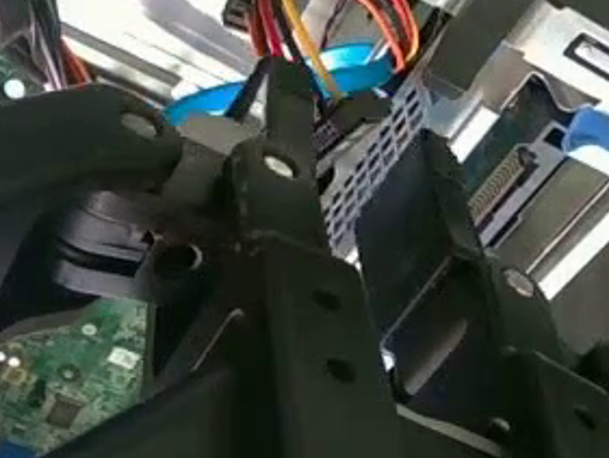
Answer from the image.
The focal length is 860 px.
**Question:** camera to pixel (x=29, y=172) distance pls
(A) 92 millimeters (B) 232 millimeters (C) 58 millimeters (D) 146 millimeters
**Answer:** A

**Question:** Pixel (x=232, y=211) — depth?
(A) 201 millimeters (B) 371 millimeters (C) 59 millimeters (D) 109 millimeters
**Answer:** D

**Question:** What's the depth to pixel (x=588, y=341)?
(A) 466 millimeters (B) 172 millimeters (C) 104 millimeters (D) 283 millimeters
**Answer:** D

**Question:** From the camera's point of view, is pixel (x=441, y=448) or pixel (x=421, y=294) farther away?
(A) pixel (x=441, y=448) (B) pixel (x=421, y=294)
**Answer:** B

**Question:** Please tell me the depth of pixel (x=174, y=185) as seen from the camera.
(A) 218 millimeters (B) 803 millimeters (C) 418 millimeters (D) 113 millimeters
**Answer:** D

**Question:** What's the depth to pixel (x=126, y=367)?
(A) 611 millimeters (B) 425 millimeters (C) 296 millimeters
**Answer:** B

